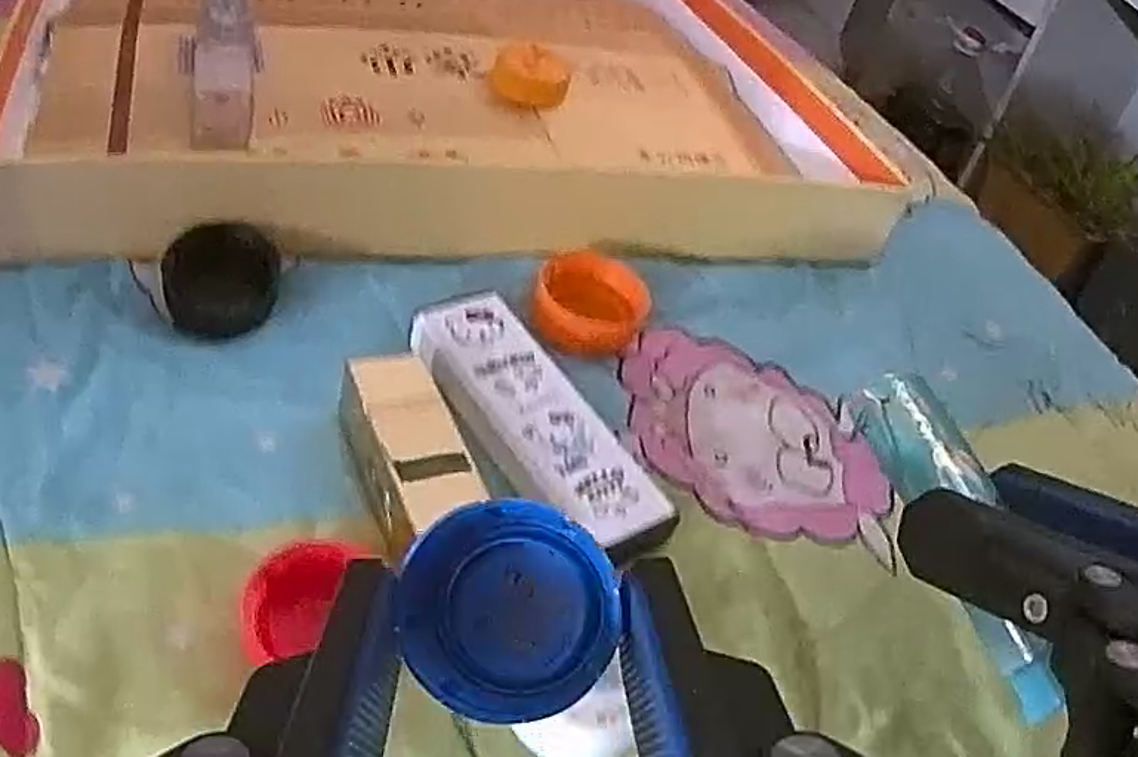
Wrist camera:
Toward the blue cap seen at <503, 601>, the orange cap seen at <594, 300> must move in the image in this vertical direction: down.
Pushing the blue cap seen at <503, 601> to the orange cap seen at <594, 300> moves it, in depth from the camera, farther
